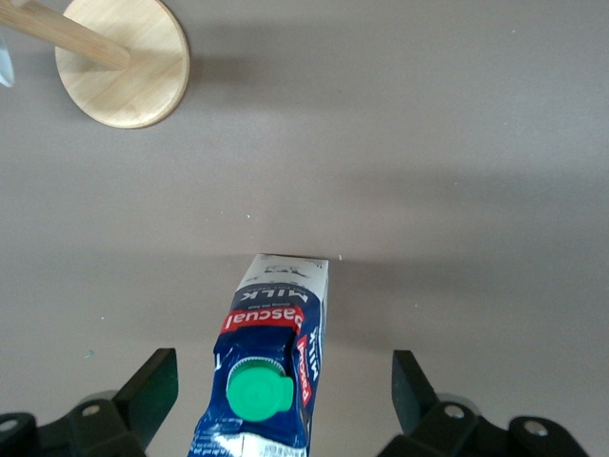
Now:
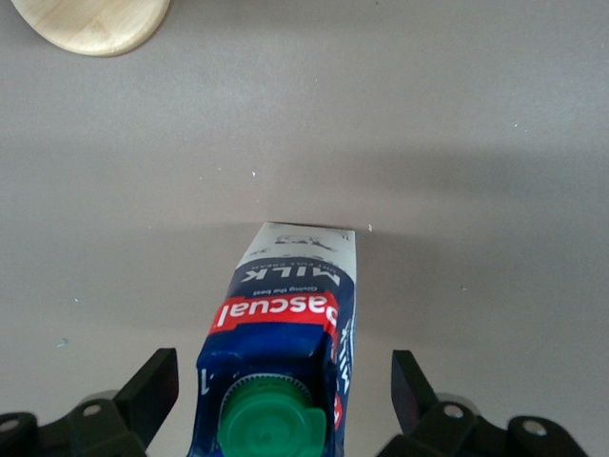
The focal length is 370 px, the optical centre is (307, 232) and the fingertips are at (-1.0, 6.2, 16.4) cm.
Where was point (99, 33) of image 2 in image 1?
[131, 113]
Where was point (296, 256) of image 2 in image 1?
[278, 282]
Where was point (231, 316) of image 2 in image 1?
[234, 322]
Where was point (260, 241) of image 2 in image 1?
[253, 269]
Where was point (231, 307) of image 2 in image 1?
[234, 316]
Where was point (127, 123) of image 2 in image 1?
[149, 177]
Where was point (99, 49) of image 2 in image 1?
[131, 124]
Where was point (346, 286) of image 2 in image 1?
[313, 302]
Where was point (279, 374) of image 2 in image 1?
[264, 357]
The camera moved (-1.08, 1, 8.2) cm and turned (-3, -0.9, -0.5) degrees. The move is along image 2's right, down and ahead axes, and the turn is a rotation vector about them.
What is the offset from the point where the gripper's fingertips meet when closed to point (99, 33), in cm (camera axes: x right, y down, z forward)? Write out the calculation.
Same point in image 1: (131, 113)
Lens distortion: small
Corrected for the turn = (131, 113) rotated by (3, 0.9, 0.5) degrees = (136, 91)
Parallax in y = 91 - 33 = 58 px
Pixels from centre = 91 - 232 = -141 px
Depth = (focal length * move down - pixels from centre * move ahead) / parallax = (370 * 1 - (-141) * 8.2) / 58 = (370 - (-1156.2)) / 58 = 1526.2 / 58 = 26.3 cm
Right of the camera ~ -14.9 cm
Down from the camera ~ -14.3 cm
From the fingertips = (right, down, depth) - fingertips = (-14.9, -14.3, 26.3) - (-1.0, 6.2, 16.4) = (-13.9, -20.5, 9.9) cm
Is that point where the fingertips would close? no
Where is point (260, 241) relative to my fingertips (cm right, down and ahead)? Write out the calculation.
Same point in image 1: (253, 269)
Lens distortion: small
Corrected for the turn = (253, 269) rotated by (3, 0.9, 0.5) degrees = (259, 249)
Parallax in y = 249 - 241 = 8 px, too small to triangulate
Depth by eye ~ 24.4 cm
Right of the camera = (x - centre x) * depth / focal length = (260 - 307) * 24.4 / 370 = -3.1 cm
Down from the camera = (y - centre y) * depth / focal length = (241 - 232) * 24.4 / 370 = 0.6 cm
From the fingertips = (right, down, depth) - fingertips = (-3.1, 0.6, 24.4) - (-1.0, 6.2, 16.4) = (-2.1, -5.6, 8.0) cm
Is that point where the fingertips would close? no
